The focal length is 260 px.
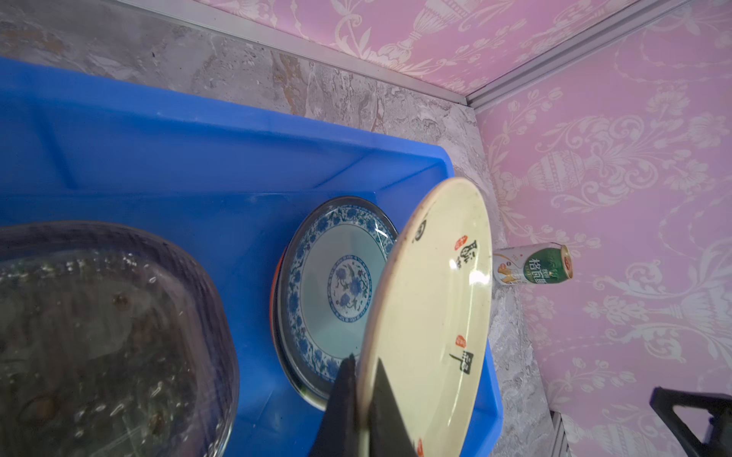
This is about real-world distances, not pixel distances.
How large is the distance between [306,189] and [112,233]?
0.447ft

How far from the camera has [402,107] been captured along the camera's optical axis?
386 millimetres

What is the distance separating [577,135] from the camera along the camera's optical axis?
51.1 centimetres

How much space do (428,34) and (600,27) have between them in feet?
1.116

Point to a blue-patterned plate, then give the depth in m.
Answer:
(336, 285), 0.217 m

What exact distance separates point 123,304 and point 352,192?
0.202 m

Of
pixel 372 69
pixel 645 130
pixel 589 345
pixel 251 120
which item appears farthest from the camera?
pixel 589 345

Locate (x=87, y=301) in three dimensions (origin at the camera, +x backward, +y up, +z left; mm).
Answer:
(-122, -35, 132)

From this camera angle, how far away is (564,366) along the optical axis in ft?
1.947

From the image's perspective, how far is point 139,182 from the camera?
0.145m

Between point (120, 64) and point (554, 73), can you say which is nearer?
point (120, 64)

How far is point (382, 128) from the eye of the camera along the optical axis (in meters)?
0.346

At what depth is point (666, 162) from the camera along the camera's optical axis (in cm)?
43.8

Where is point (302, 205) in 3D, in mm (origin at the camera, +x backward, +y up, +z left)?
(-237, 16, 56)

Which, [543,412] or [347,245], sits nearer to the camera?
[347,245]

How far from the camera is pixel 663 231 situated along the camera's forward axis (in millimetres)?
454

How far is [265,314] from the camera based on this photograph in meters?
0.200

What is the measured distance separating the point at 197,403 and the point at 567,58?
2.310ft
